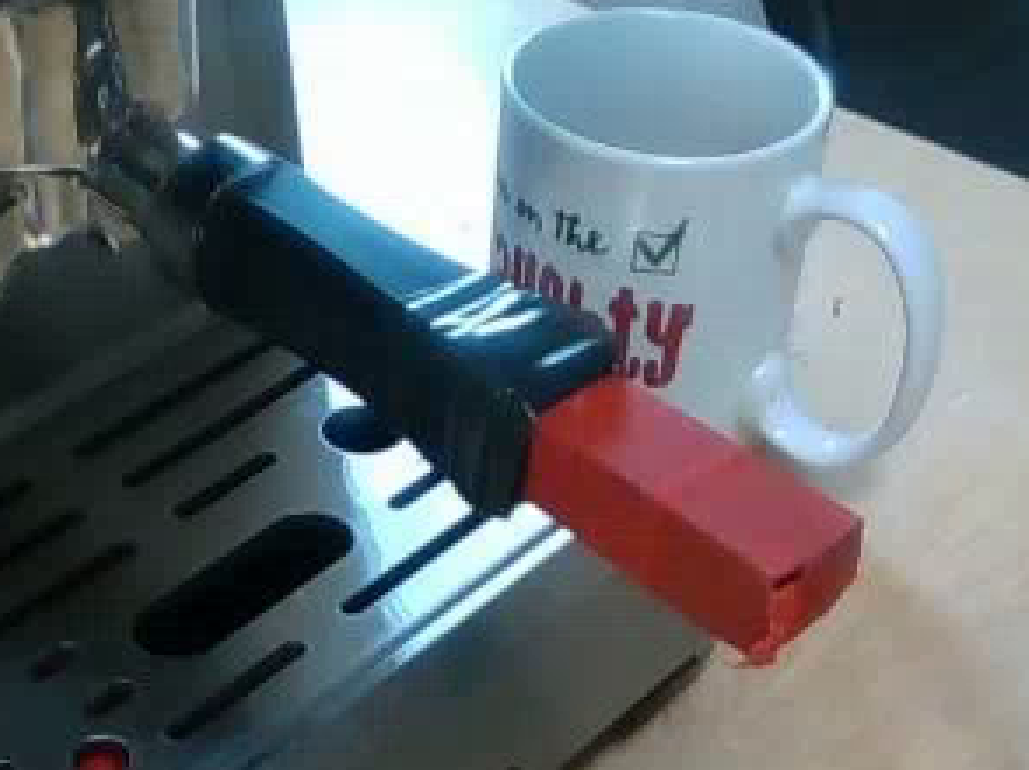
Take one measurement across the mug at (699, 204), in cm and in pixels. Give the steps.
True size ≈ 11.9 cm
Opposite edges: (502, 93), (938, 339)
Apparent size = √((938 - 502)² + (339 - 93)²) = 501 px
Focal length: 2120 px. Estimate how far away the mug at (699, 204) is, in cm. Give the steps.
Distance from the camera = focal length · true size / apparent size = 2120 · 11.9 / 501 = 50.4 cm
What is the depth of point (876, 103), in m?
1.071
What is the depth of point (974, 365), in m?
0.601
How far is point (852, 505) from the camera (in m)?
0.551
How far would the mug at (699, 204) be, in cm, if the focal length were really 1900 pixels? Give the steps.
Distance from the camera = focal length · true size / apparent size = 1900 · 11.9 / 501 = 45.1 cm
